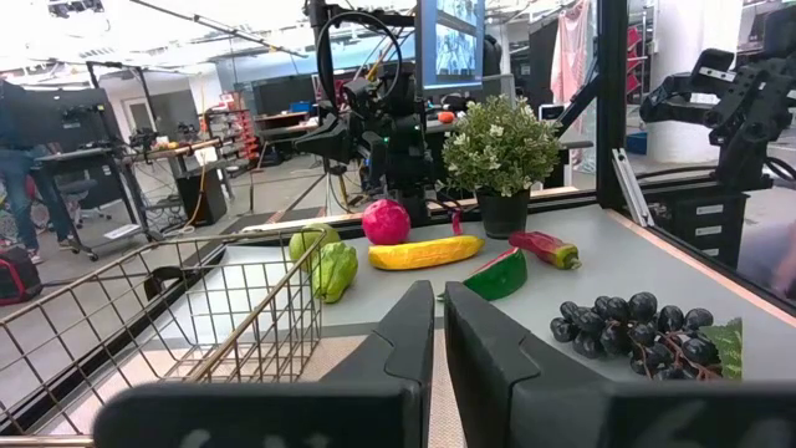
Q: The basket at x=194, y=317 is the target. How far do I shift sideways and vertically to align, in cm? Use a full sentence.
A: Lining up the fingers on the basket at x=194, y=317 means moving them 25 cm left and 20 cm down.
Q: If we only count the gripper's forward direction, how far is the red pepper at x=556, y=253 from the fingertips, in cm? Use a full sentence.
A: The gripper's remaining advance to be level with the red pepper at x=556, y=253 is 29 cm.
Q: Identify whether the red pepper at x=556, y=253 is left or right of the gripper in the image. Use a full sentence.
A: To line up with the red pepper at x=556, y=253, the gripper must shift right.
Q: Project the fingertip-to-yellow fruit at x=413, y=255 vector onto the approach axis: how long is it, in cm? Use a full sentence.
A: Along where the gripper points, the separation between its tips and the yellow fruit at x=413, y=255 is 34 cm.
Q: How far is it, along the gripper's heading, from the fingertips to the basket at x=194, y=317, in cm? Use a full sentence.
A: The basket at x=194, y=317 lies ahead of the gripper tips, along the gripper axis, by 29 cm.
